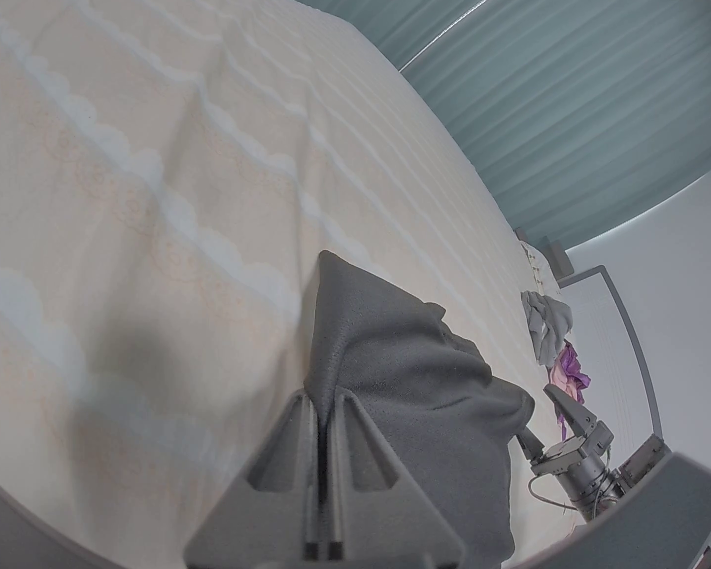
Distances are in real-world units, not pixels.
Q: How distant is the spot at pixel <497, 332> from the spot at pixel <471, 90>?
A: It's about 141.4 centimeters.
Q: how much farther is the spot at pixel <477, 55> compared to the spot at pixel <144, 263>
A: By about 90.4 centimeters.
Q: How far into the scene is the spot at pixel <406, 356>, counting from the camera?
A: Close to 15.2 centimeters.
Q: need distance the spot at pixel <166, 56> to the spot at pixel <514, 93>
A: ~165.7 centimeters
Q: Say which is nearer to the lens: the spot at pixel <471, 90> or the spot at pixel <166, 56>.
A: The spot at pixel <166, 56> is closest.
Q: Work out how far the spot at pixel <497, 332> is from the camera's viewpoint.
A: Roughly 39.0 centimeters from the viewpoint.
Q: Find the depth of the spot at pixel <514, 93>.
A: Roughly 107.0 centimeters from the viewpoint.
